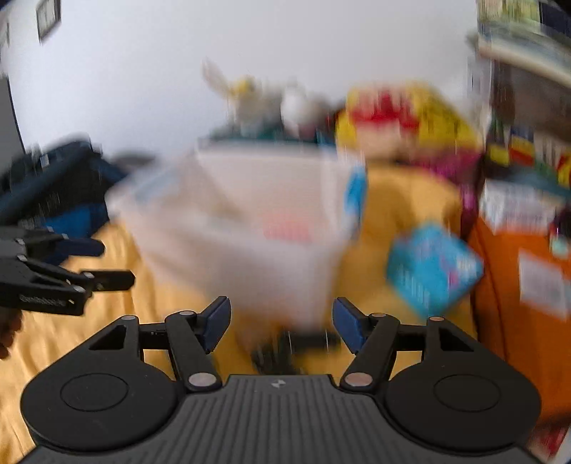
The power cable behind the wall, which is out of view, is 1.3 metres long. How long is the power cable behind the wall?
It is 1.3 metres long.
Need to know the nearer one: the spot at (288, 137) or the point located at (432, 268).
That would be the point located at (432, 268).
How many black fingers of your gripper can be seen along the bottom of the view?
Two black gripper fingers can be seen.
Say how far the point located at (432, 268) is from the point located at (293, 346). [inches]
Around 6.9 inches.
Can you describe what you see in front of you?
I see a blurry view of a tan surface with an open white box on it and a small dark item in front of the box. A blue packet-like object lies to the right, near something large and orange, and there is a red and yellow item further back. Part of a black mechanical device is visible on the left, and my own gripper is at the bottom.
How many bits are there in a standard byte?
Eight bits
